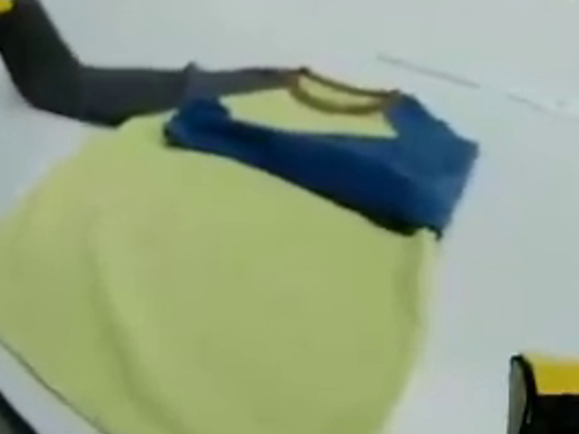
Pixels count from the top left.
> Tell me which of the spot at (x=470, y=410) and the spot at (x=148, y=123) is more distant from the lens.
The spot at (x=148, y=123)
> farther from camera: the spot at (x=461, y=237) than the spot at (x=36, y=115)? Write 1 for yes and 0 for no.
0
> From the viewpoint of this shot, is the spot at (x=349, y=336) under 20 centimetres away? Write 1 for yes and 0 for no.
0
